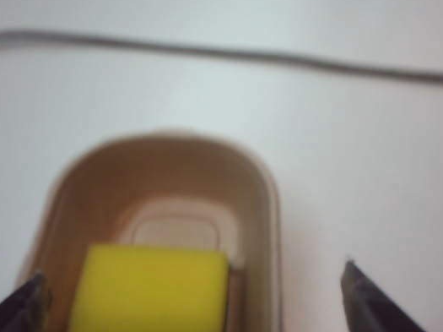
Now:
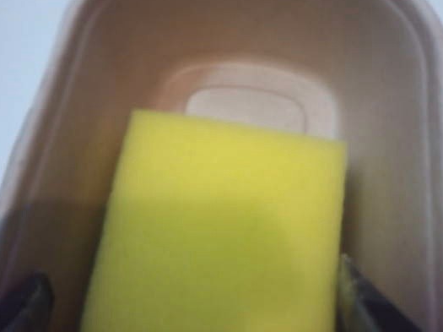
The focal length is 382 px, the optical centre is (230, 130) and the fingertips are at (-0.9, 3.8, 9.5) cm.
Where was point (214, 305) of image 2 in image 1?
out of view
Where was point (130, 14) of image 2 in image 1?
[92, 183]
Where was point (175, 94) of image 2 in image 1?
[127, 225]
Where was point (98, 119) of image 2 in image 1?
[72, 253]
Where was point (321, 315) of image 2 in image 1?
out of view
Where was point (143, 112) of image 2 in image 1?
[96, 245]
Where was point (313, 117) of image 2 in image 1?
[222, 232]
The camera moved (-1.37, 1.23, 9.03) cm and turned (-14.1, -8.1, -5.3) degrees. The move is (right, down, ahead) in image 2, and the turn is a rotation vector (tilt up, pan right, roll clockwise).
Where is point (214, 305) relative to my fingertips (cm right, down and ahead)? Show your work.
In image 1: out of view, so can't triangulate
Depth by eye ≈ 9.9 cm
Right of the camera = (x - centre x) · depth / focal length = (214 - 230) · 9.9 / 382 = -0.4 cm
Down from the camera = (y - centre y) · depth / focal length = (305 - 130) · 9.9 / 382 = 4.5 cm
From the fingertips = (right, down, depth) - fingertips = (-0.4, 4.5, 9.9) - (-0.9, 3.8, 9.5) = (0.5, 0.7, 0.4) cm
Is that point where the fingertips would close? yes
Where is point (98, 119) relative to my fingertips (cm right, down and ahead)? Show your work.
In image 1: (72, 253)
Lens distortion: small, but the shift is too small to rely on once the turn is undone
Depth by eye ≈ 12.6 cm
Right of the camera = (x - centre x) · depth / focal length = (98 - 230) · 12.6 / 382 = -4.4 cm
Down from the camera = (y - centre y) · depth / focal length = (119 - 130) · 12.6 / 382 = -0.4 cm
From the fingertips = (right, down, depth) - fingertips = (-4.4, -0.4, 12.6) - (-0.9, 3.8, 9.5) = (-3.5, -4.2, 3.1) cm
Is that point where the fingertips would close? no
